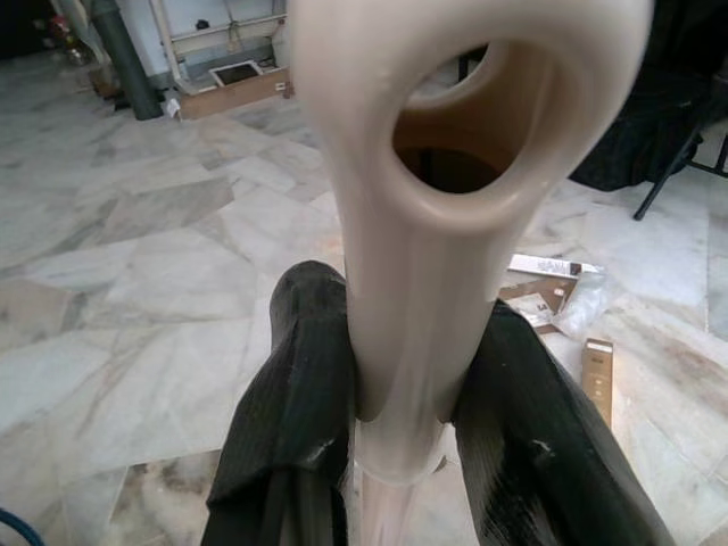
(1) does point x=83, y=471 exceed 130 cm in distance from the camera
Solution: No.
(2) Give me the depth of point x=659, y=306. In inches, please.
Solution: 40.9 in.
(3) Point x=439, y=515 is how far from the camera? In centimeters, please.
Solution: 74.0 cm.
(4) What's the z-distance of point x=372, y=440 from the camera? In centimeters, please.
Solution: 9.0 cm.
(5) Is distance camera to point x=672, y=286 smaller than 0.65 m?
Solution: No.
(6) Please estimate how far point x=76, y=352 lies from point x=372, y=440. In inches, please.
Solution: 47.9 in.
